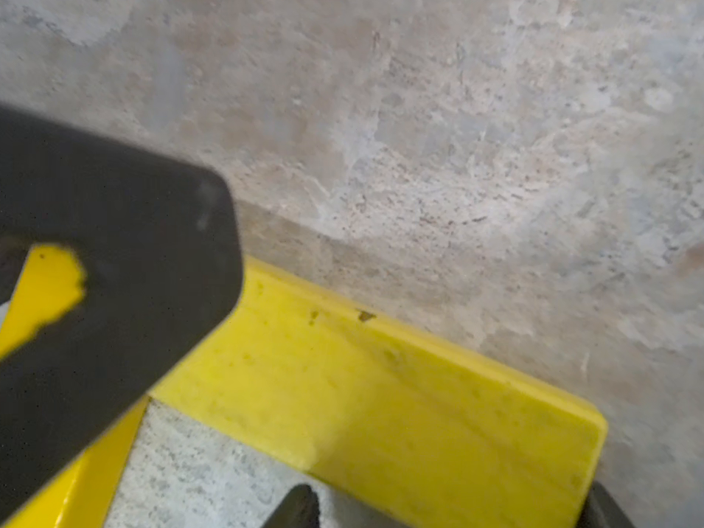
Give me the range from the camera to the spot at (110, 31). It's about 14.0 cm away.
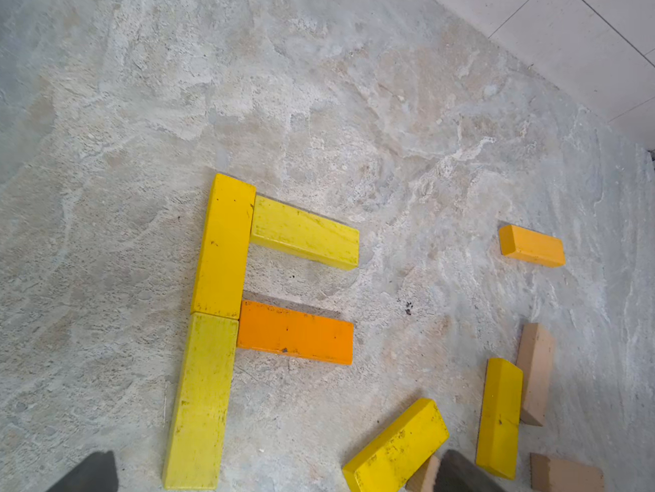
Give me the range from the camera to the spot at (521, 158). It's about 46.1 cm away.
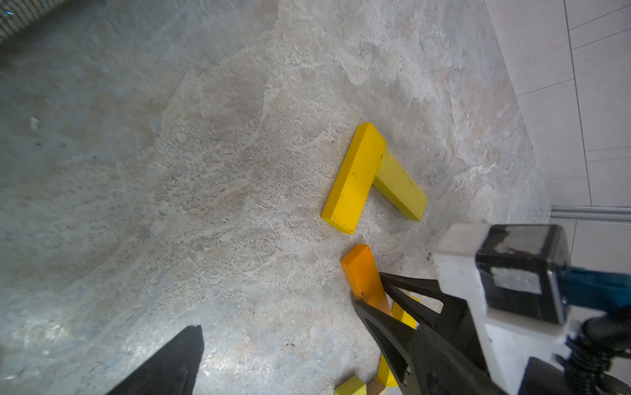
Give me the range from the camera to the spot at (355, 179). It's about 18.2 cm away.
